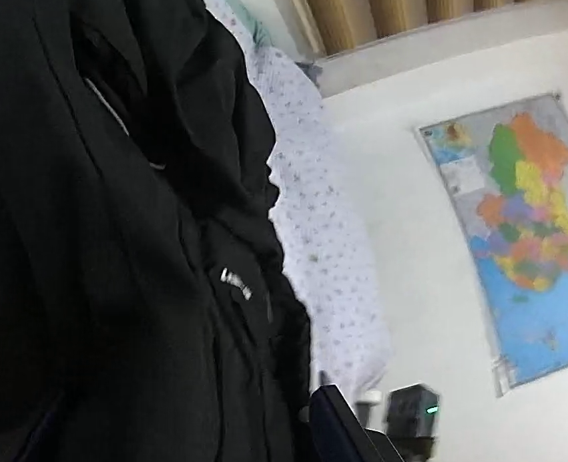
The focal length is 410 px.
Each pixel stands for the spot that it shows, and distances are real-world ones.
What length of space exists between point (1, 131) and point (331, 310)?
824 mm

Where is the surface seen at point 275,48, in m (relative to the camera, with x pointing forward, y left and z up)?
(1.192, 0.003, 0.561)

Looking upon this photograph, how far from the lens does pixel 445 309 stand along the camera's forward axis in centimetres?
116.0

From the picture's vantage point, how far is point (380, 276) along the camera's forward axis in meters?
1.251

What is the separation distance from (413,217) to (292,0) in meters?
0.755

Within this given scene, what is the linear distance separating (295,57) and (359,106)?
269 mm

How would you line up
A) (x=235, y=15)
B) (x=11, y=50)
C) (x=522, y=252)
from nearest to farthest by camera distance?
(x=11, y=50)
(x=235, y=15)
(x=522, y=252)

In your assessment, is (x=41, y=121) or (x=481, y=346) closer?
(x=41, y=121)

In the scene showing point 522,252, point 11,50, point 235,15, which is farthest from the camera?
point 522,252

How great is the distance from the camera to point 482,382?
1.048 meters

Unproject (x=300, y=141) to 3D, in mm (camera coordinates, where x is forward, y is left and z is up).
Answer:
(1051, -48, 228)

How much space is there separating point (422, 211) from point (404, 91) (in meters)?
0.417

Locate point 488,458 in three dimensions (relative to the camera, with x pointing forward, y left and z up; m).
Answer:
(0.960, -0.630, -0.613)

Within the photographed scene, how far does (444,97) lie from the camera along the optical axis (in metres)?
1.358

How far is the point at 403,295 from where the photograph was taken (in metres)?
1.211

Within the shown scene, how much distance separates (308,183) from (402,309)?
0.496 m

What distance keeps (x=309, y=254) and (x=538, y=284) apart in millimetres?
764

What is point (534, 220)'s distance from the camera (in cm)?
116.2

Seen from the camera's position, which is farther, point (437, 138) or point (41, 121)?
point (437, 138)

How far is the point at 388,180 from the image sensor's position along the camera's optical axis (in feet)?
4.411

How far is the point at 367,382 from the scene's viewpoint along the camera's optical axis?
3.180 ft

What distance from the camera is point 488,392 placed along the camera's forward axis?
103.2 centimetres
